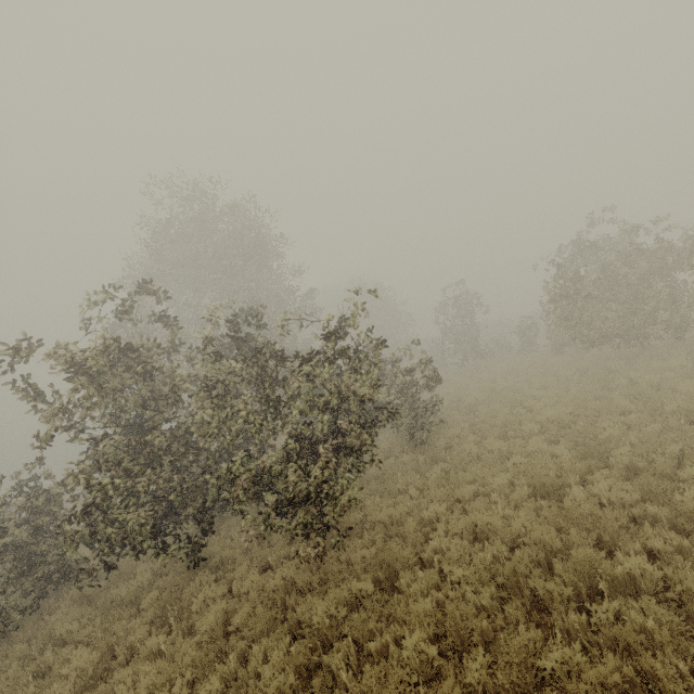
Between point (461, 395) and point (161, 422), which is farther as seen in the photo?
point (461, 395)

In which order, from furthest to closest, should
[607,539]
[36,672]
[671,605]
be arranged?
[36,672]
[607,539]
[671,605]

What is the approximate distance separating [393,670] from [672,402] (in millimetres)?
10010

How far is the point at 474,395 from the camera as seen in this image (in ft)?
61.9

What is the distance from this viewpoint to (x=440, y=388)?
23.2 m

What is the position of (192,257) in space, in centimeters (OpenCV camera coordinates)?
(-889, -514, 1995)

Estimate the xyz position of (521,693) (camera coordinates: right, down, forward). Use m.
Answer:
(2.06, 4.11, 4.11)

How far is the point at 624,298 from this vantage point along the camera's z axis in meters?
16.2

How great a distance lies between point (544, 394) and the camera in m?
14.4

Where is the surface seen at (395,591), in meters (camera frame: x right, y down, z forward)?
(0.88, 4.45, 6.32)

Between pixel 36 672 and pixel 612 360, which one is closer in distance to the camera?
pixel 36 672

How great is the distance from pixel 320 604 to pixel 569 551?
4156 millimetres

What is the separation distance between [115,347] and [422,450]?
33.7 feet

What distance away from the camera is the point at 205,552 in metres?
9.43

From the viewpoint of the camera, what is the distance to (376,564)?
23.2 ft

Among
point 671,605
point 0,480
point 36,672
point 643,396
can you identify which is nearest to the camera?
point 671,605

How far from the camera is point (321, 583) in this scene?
7008 millimetres

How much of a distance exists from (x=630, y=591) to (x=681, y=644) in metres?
1.04

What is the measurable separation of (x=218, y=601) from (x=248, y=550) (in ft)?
9.22

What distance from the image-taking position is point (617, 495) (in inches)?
253

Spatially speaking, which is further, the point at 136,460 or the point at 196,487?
the point at 196,487

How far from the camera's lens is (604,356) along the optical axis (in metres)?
19.5

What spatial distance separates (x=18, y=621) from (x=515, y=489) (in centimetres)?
1261
